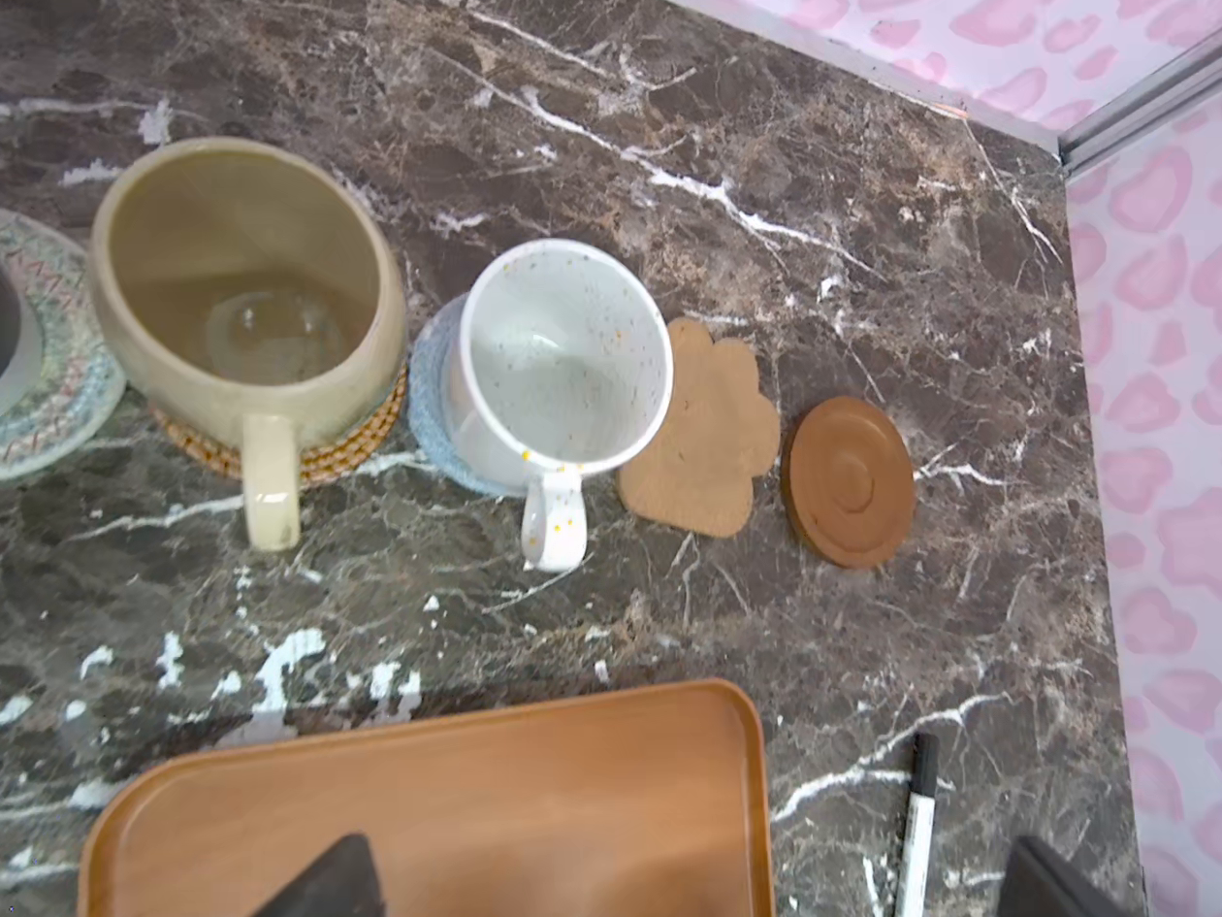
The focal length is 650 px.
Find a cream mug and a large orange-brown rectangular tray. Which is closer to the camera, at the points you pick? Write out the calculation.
Cream mug: pixel (245, 285), depth ≈ 29.4 cm
Large orange-brown rectangular tray: pixel (562, 827), depth ≈ 33.6 cm
Comparison: 29.4 < 33.6
Closer: cream mug
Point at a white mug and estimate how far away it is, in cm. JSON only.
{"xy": [562, 370], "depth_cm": 35.1}
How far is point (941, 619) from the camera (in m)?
0.478
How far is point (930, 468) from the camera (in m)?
0.492
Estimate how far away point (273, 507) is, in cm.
23.1
